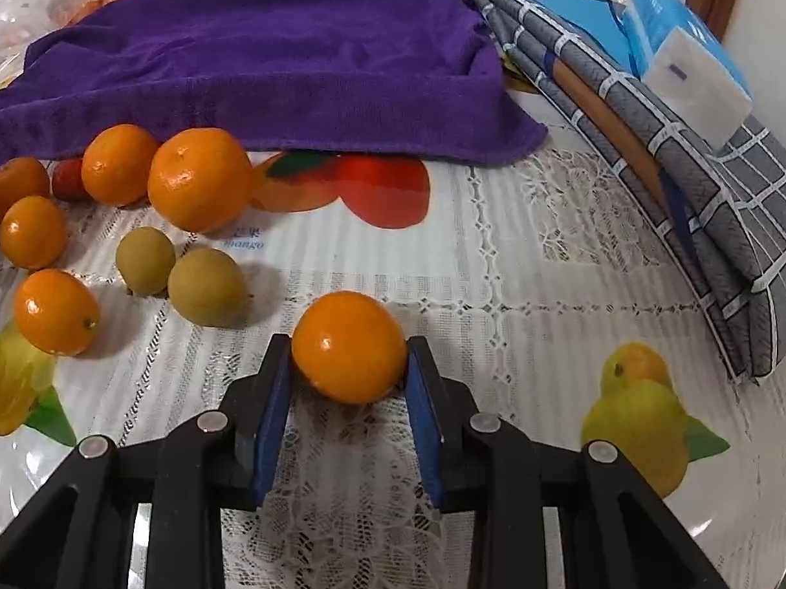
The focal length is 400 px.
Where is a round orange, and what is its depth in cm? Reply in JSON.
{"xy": [349, 344], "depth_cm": 10.4}
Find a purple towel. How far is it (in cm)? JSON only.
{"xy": [320, 61], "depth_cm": 24.2}
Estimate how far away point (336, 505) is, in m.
0.096
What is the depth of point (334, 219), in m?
0.165
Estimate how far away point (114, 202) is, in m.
0.162
